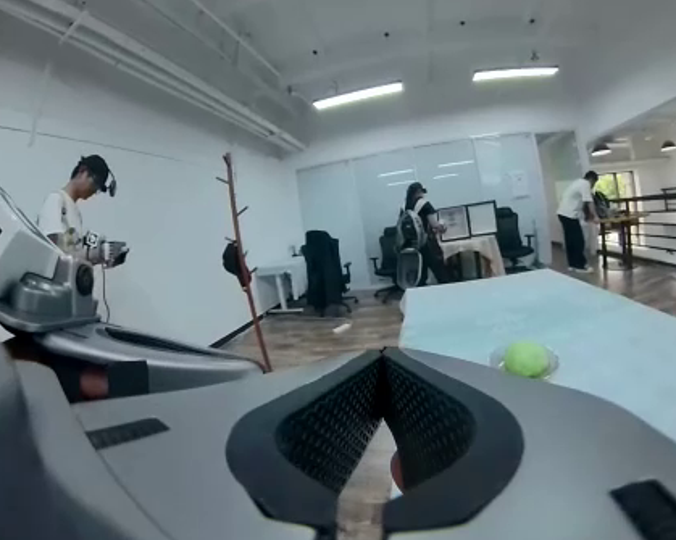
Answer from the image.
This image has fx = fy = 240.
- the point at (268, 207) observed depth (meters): 3.720
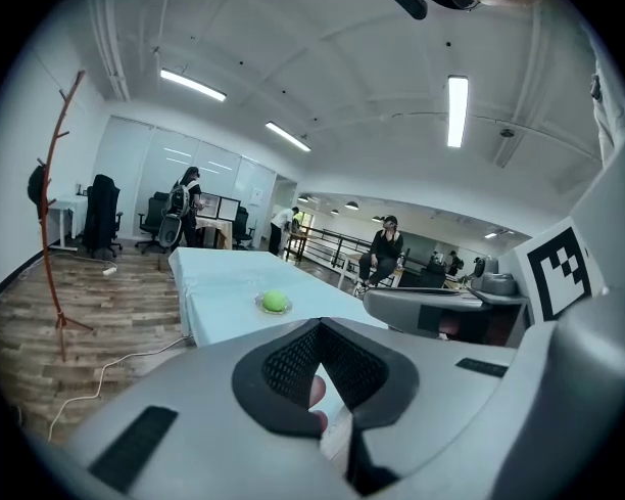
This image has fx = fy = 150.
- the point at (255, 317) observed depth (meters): 0.511
